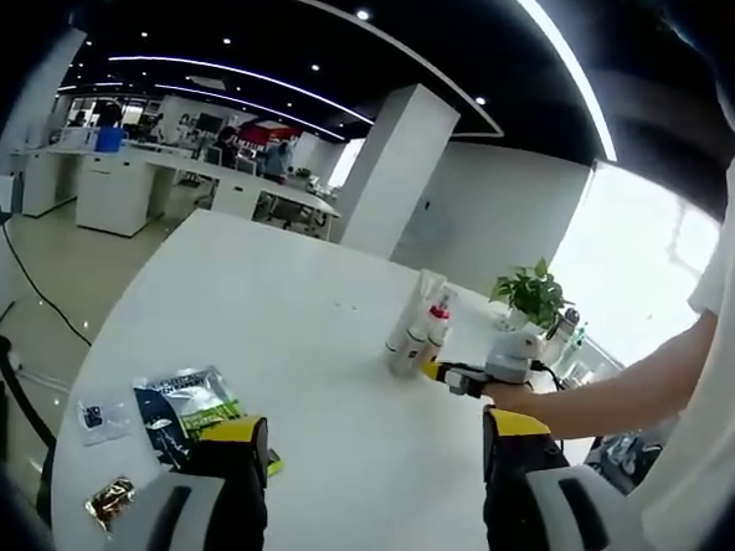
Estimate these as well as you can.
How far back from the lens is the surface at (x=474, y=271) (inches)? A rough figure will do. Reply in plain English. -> Along the camera's viewing axis, the surface at (x=474, y=271) is 113 in out.
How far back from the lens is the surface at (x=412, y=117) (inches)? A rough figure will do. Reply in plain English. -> Along the camera's viewing axis, the surface at (x=412, y=117) is 97 in out.
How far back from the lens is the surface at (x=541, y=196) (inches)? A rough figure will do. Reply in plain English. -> Along the camera's viewing axis, the surface at (x=541, y=196) is 91 in out.
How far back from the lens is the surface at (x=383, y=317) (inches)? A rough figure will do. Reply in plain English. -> Along the camera's viewing axis, the surface at (x=383, y=317) is 25 in out.
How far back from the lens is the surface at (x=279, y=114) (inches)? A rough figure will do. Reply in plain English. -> Along the camera's viewing axis, the surface at (x=279, y=114) is 201 in out.
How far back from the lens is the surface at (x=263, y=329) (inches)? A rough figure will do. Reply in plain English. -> Along the camera's viewing axis, the surface at (x=263, y=329) is 16 in out.
